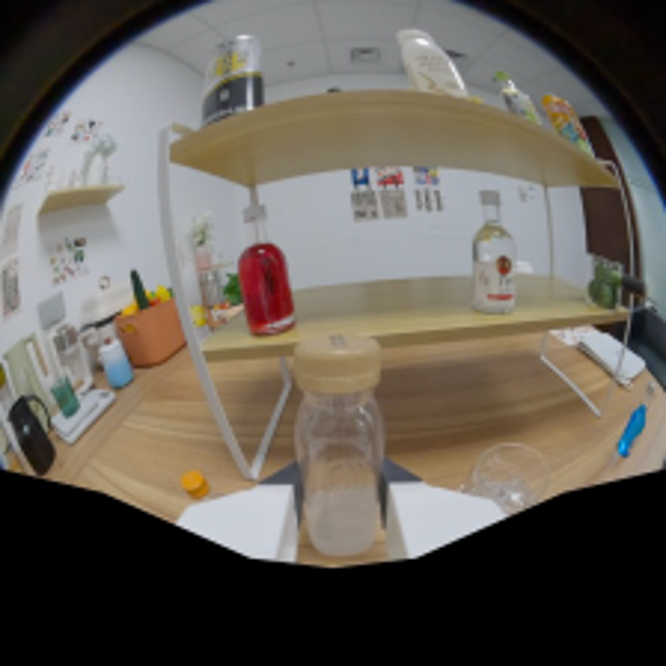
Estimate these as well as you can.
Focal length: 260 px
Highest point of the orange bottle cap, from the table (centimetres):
9.7
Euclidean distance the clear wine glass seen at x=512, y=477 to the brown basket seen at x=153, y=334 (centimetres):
72.2
